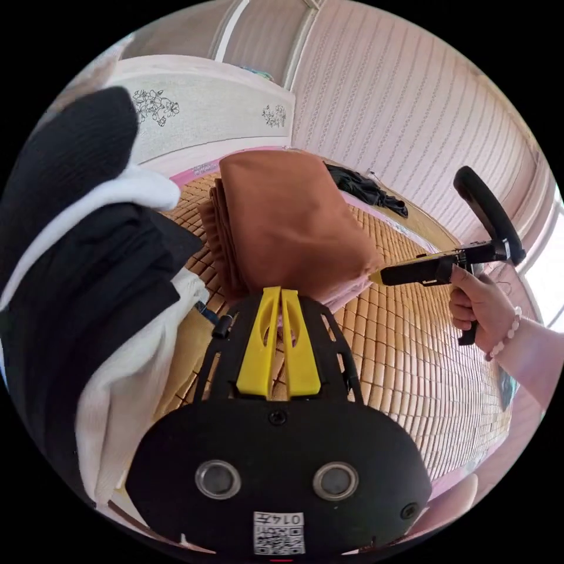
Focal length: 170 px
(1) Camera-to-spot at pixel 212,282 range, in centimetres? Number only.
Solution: 28.9
